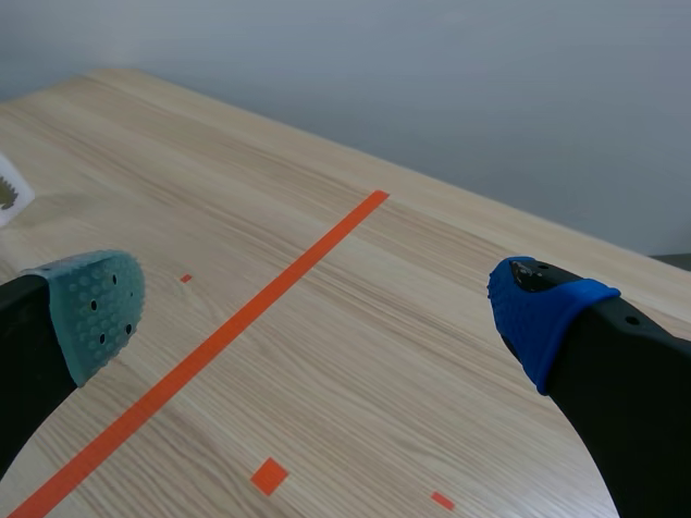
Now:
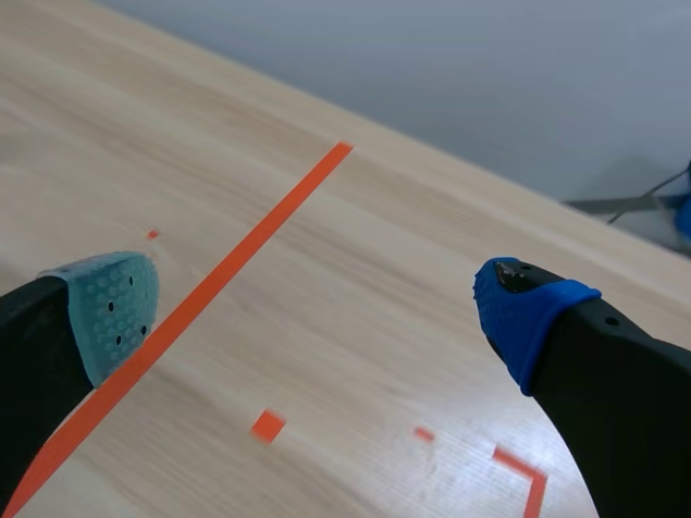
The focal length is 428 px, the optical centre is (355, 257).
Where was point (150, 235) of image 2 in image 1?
[184, 278]
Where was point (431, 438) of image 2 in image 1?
[450, 507]
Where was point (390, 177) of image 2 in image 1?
[424, 223]
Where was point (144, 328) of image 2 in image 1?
on the gripper
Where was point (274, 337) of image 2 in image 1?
[288, 382]
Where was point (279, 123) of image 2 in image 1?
[317, 174]
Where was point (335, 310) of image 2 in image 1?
[354, 357]
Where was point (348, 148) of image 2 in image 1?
[384, 196]
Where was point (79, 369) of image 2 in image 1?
on the gripper
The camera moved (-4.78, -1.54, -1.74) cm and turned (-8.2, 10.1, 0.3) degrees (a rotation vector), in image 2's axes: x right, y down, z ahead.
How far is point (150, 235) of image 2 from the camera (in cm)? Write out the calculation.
In image 1: (184, 278)
Lens distortion: small
Corrected for the turn = (184, 278) rotated by (8.2, -10.1, -0.3) degrees = (88, 217)
Disparity in x = 88 − 150 = -62 px
Pixels from centre = 88 − 355 = -267 px
Depth = (focal length × move right − pixels from centre × move ahead) ÷ disparity = (428 × (-4.78) − (-267) × (-1.74)) ÷ (-62) = (-2045.84 − 464.58) ÷ (-62) = -2510.42 ÷ (-62) = 40.5 cm
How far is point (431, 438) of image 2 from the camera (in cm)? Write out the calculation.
In image 1: (450, 507)
Lens distortion: small
Corrected for the turn = (450, 507) rotated by (8.2, -10.1, -0.3) degrees = (370, 426)
Disparity in x = 370 − 431 = -61 px
Pixels from centre = 370 − 355 = 15 px
Depth = (focal length × move right − pixels from centre × move ahead) ÷ disparity = (428 × (-4.78) − 15 × (-1.74)) ÷ (-61) = (-2045.84 − (-26.1)) ÷ (-61) = -2019.74 ÷ (-61) = 33.1 cm
